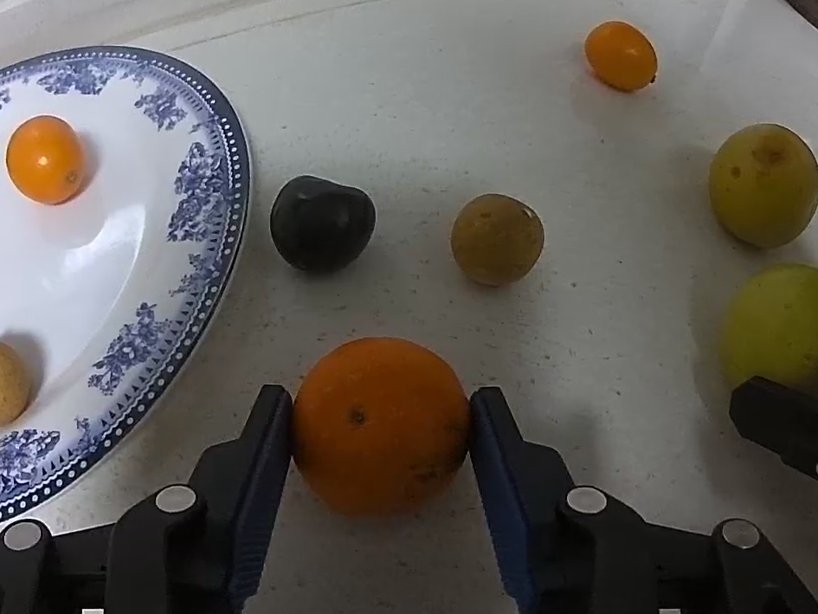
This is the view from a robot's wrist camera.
Would a person facing the camera need to reach to their right to get the blue-patterned white plate at x=179, y=336? Return JSON. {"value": "yes"}
If the items were numbered upward starting from the bottom of the picture, which of the brown fruit at x=497, y=241 or the big orange at x=378, y=457 gets the larger number? Return JSON. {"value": "the brown fruit"}
Would it be false to say the dark plum is to the right of the yellow-green fruit at x=765, y=184 from the camera's view? Return JSON. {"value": "yes"}
If the aim is to nudge the dark plum so it ends up nearer the brown fruit at x=497, y=241, should the gripper contact the dark plum on its left or right side from the camera's perspective? Return JSON. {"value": "left"}
Suppose the robot wants the blue-patterned white plate at x=179, y=336 to leave its view as fast as possible. Should it rotate the camera left or right? Return JSON. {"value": "right"}
